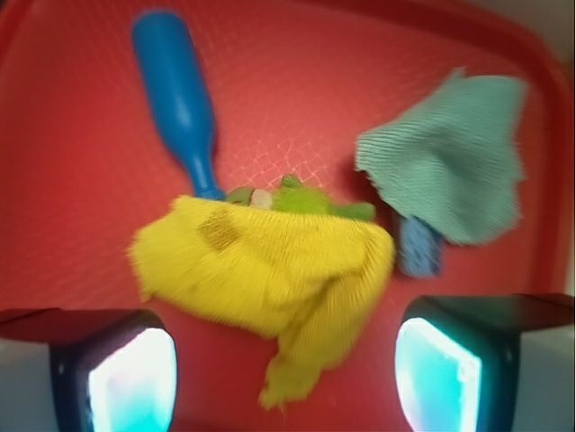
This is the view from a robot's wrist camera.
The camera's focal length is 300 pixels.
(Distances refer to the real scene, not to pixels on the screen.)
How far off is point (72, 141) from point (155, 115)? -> 57 mm
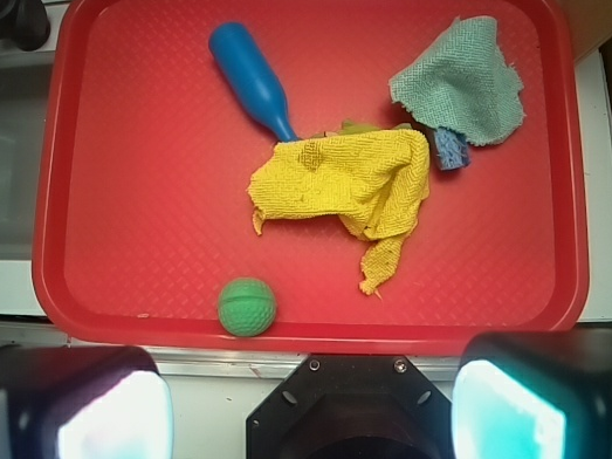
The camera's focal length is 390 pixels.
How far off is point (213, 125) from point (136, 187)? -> 76 mm
